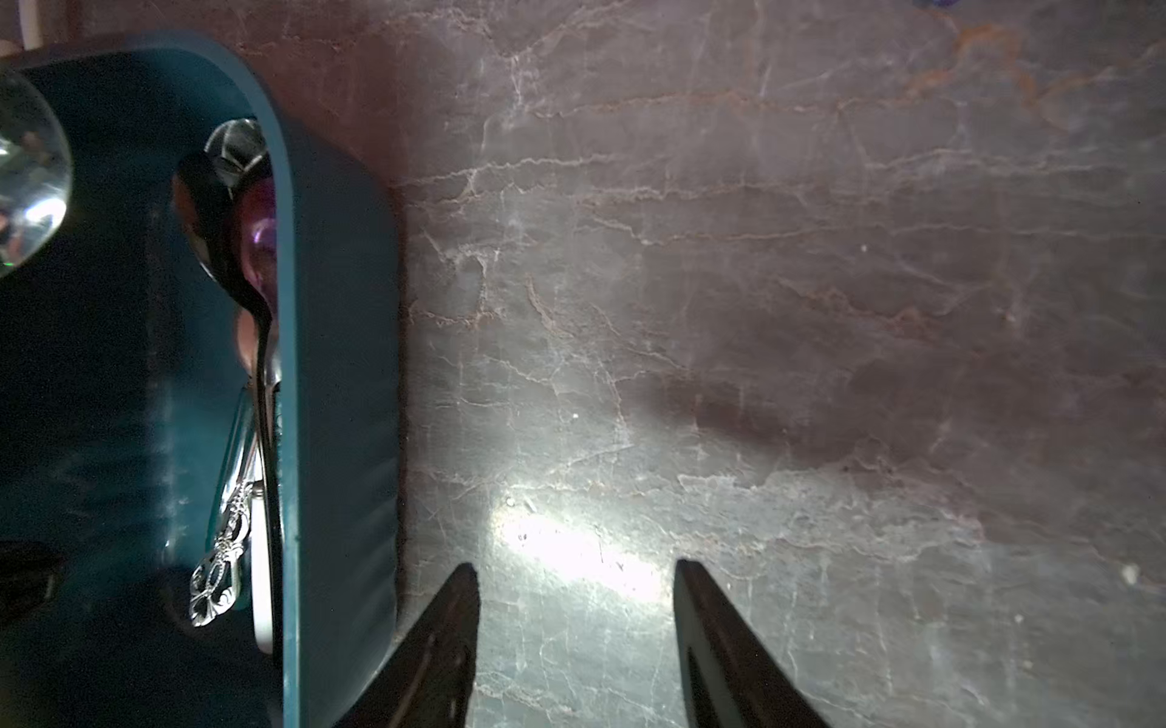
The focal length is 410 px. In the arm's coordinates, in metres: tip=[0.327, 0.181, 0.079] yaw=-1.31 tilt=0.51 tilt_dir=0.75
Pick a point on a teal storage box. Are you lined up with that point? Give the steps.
Teal storage box: at (123, 375)
Spot straight below the gripper: (621, 490)
Error right in the picture ≈ -0.237 m
Error up in the picture ≈ 0.037 m
Picture right, in the arm's axes = (cos(yaw), sin(yaw)) = (cos(-1.31), sin(-1.31)) = (0.258, -0.966)
Picture up, in the arm's axes = (-sin(yaw), cos(yaw)) = (0.966, 0.258)
Move = error right × picture right + error up × picture up = -0.237 × (0.258, -0.966) + 0.037 × (0.966, 0.258) = (-0.025, 0.238) m
New position = tip + move = (0.327, 0.181) + (-0.025, 0.238) = (0.302, 0.419) m
Length of the move = √((-0.025)² + 0.238²) = 0.239 m
Lined up (within 0.02 m)? 0.239 ≥ 0.02, so no
